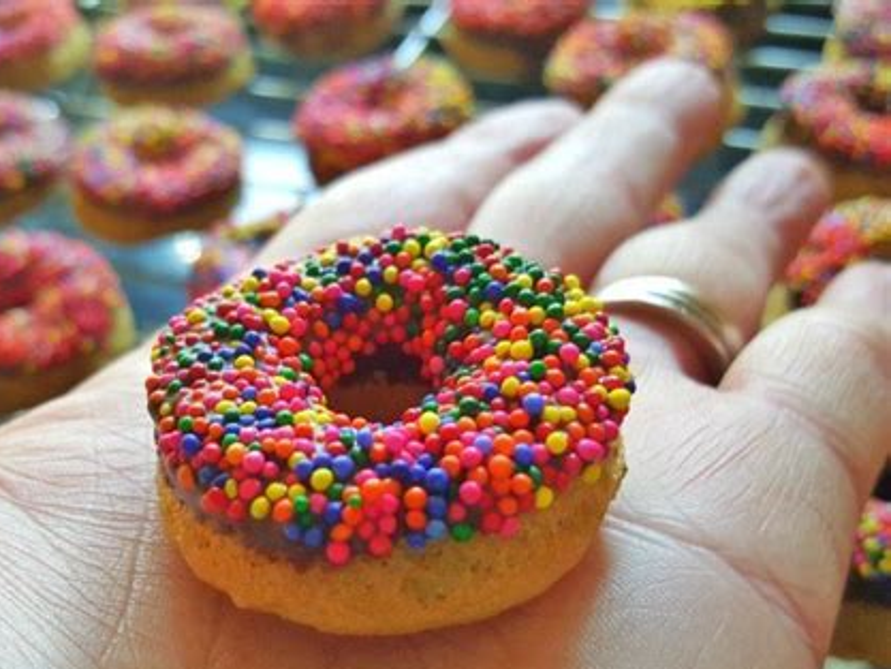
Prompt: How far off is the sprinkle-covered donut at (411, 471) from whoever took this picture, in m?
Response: 0.179 m

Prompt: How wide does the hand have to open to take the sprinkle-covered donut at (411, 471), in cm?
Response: 4.8 cm

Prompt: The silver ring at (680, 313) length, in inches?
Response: 0.7 in

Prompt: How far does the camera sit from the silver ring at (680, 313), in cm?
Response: 22.7 cm

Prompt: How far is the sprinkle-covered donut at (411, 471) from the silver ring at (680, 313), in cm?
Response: 6.2 cm

